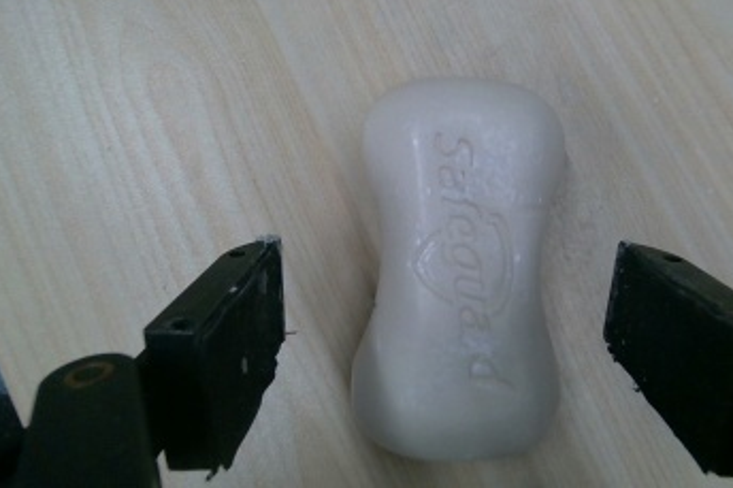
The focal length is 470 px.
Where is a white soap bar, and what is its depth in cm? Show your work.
Pixel: (454, 371)
Edges: (452, 460), (463, 80)
Span in the image = √((463 − 452)² + (460 − 80)²) = 380 px
Real span ≈ 9.0 cm
Depth = focal length × real span / span in the image = 470 × 9.0 / 380 = 11.1 cm
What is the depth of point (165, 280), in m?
0.130
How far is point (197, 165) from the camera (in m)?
0.132
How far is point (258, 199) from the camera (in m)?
0.133
